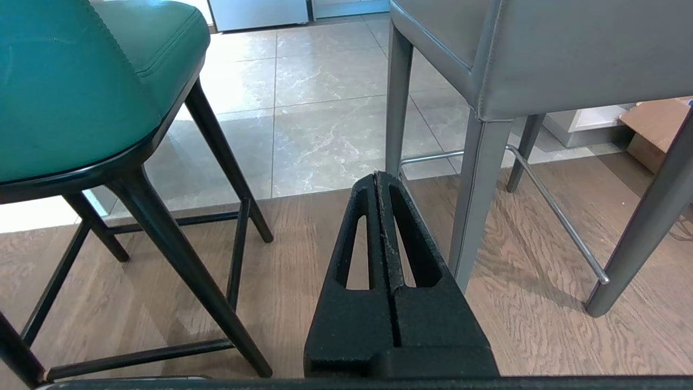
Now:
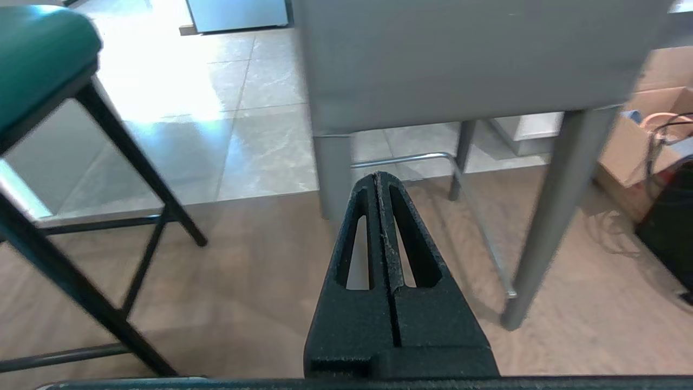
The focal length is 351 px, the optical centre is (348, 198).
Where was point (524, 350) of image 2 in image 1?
[613, 335]
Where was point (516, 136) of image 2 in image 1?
[571, 128]
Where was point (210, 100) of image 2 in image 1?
[245, 98]
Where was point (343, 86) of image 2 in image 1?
[527, 71]
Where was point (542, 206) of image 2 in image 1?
[656, 190]
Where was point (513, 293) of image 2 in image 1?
[606, 279]
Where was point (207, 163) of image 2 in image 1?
[255, 160]
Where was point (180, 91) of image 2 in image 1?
[211, 89]
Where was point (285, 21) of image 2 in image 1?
[305, 20]
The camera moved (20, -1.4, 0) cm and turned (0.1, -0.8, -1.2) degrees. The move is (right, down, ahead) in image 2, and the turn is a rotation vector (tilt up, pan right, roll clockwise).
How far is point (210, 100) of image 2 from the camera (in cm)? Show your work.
Same point in image 1: (245, 98)
Lens distortion: small
Corrected for the turn = (245, 98) rotated by (-0.1, 0.8, 1.2) degrees = (252, 97)
Shift in x = 252 - 210 = 42 px
Pixels from centre = 252 - 348 = -96 px
Depth = (focal length * move right - pixels from centre * move ahead) / shift = (351 * 20 - (-96) * 0) / 42 = (7020 - 0) / 42 = 7020 / 42 = 167.1 cm
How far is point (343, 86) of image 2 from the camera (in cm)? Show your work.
Same point in image 1: (527, 71)
Lens distortion: small
Corrected for the turn = (527, 71) rotated by (-0.1, 0.8, 1.2) degrees = (536, 75)
Shift in x = 536 - 343 = 193 px
Pixels from centre = 536 - 348 = 188 px
Depth = (focal length * move right - pixels from centre * move ahead) / shift = (351 * 20 - 188 * 0) / 193 = (7020 - 0) / 193 = 7020 / 193 = 36.4 cm
